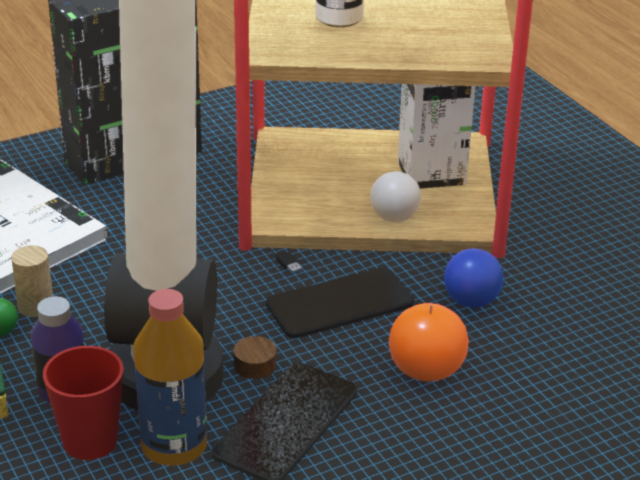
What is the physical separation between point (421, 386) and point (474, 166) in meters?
0.398

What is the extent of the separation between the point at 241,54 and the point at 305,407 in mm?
368

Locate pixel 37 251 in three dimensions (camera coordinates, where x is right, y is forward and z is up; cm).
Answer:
(-29.3, 148.4, -1.2)

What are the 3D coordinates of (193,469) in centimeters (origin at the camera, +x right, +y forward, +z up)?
(-11.6, 131.7, -21.1)

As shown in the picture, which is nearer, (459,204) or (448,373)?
(448,373)

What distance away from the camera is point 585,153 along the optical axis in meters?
1.790

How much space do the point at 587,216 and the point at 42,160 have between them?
2.174ft

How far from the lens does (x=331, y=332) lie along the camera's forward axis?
1.487 m

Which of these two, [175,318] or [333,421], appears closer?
[175,318]

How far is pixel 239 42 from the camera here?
1458mm

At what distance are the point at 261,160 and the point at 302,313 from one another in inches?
11.62

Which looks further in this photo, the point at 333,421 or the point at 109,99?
the point at 109,99

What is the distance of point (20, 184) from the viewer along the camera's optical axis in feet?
5.495

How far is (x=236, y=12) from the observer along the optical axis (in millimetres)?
1440

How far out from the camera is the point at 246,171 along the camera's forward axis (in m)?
1.546

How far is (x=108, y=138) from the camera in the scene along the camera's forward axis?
5.560 ft

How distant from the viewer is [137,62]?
1235 mm
